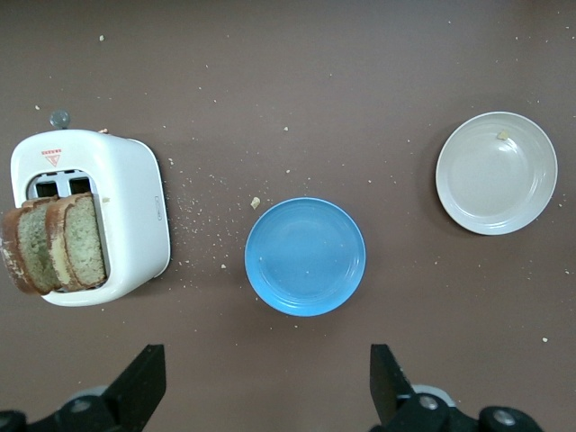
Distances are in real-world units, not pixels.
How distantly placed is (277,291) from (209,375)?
200 mm

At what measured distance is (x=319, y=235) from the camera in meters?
0.584

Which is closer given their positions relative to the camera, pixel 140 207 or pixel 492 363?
pixel 140 207

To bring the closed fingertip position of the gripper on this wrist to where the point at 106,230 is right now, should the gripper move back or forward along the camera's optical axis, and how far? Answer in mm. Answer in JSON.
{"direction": "forward", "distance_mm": 262}

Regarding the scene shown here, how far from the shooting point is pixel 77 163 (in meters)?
0.419

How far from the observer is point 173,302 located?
603mm

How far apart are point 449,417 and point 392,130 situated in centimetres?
53.2

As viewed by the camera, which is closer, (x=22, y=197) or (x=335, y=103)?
(x=22, y=197)

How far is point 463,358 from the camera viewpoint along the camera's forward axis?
615mm

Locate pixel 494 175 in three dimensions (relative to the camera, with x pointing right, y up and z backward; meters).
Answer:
(0.337, 0.073, -0.573)

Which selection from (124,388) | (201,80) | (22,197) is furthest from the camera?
(201,80)

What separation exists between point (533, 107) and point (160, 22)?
0.624 meters

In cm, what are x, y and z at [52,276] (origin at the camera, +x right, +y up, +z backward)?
(-27.7, -6.6, -40.2)

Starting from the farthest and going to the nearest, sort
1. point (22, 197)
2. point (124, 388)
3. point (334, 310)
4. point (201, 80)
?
point (334, 310)
point (201, 80)
point (22, 197)
point (124, 388)

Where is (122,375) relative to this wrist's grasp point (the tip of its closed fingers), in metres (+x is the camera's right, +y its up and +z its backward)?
(-0.049, 0.007, 0.043)

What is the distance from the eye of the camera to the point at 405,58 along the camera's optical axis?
0.564 m

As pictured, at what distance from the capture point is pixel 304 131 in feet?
1.884

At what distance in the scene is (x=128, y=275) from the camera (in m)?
0.443

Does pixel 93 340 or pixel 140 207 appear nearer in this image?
pixel 140 207

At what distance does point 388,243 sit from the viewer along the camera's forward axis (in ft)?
1.947

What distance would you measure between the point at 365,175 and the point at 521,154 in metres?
0.257

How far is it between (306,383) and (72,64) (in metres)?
0.668

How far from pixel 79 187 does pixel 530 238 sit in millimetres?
701

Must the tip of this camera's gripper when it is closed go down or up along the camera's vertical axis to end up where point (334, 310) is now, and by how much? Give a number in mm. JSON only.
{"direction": "down", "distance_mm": 96}

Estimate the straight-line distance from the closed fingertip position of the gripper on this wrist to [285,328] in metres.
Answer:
0.461

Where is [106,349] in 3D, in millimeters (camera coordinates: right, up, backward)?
(-326, -229, -611)

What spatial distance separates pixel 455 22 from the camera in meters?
0.559
